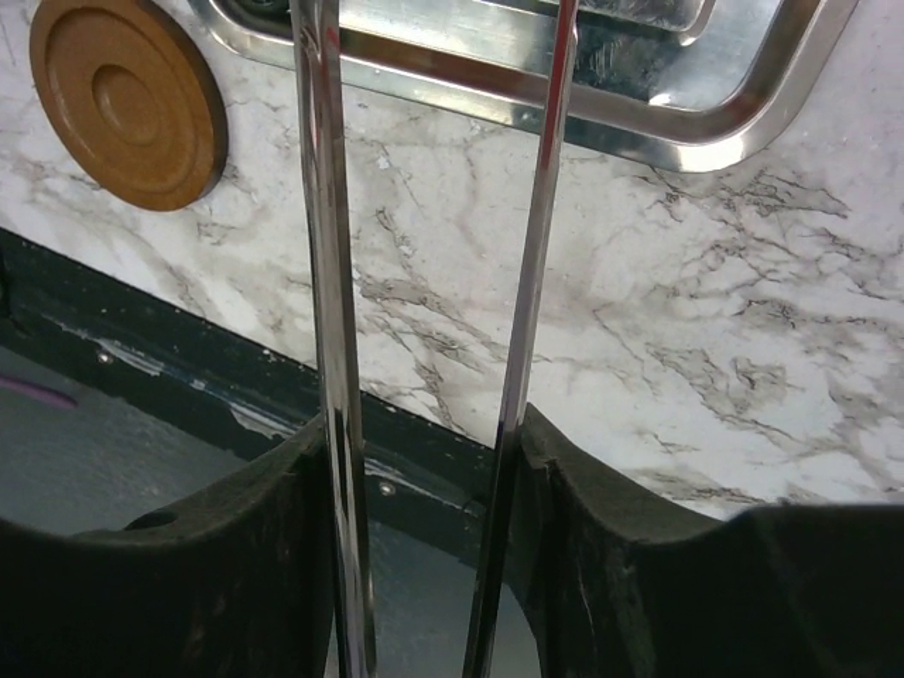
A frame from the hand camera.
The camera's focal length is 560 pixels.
* **the brown saucer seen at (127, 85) lateral side vs the fingertips:** left
* **the brown saucer approach-axis distance ahead of gripper (inches):** 7.9
